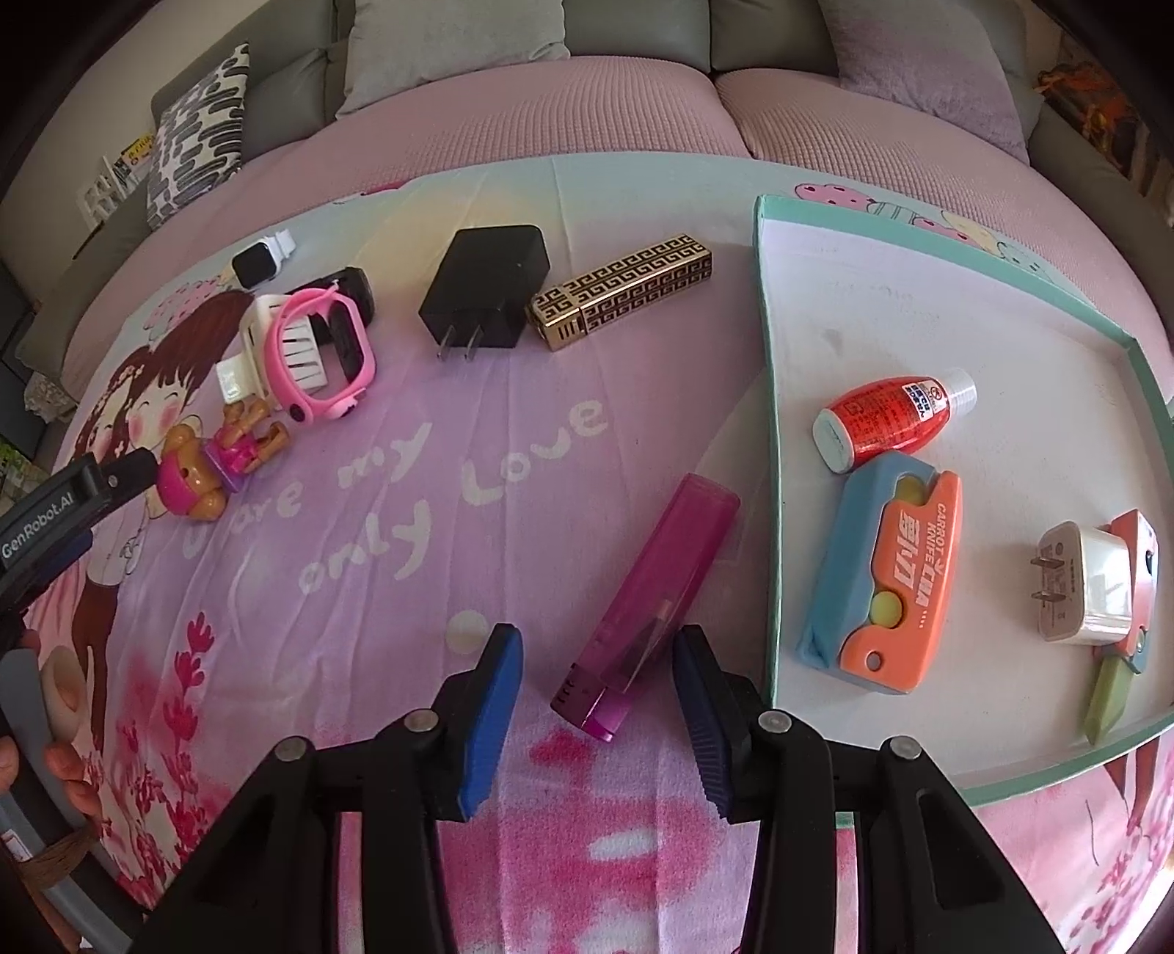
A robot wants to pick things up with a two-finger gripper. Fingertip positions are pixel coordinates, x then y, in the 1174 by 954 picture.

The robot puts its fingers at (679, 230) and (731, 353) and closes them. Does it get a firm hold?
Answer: No

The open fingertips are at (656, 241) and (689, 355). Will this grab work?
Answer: No

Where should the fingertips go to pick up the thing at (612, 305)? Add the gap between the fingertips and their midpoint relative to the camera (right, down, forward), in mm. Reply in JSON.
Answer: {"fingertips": [[426, 370], [561, 255]], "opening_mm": 82, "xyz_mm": [-41, -90, 173]}

